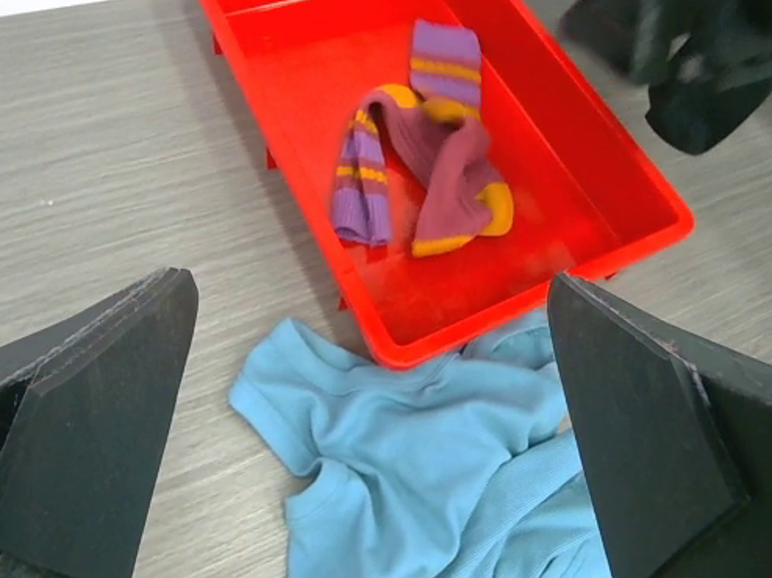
(1) How far must I push the gripper forward so the fingertips line up with the blue shirt at (369, 427), in cm? Round it. Reply in plain English.
Solution: About 7 centimeters along the axis.
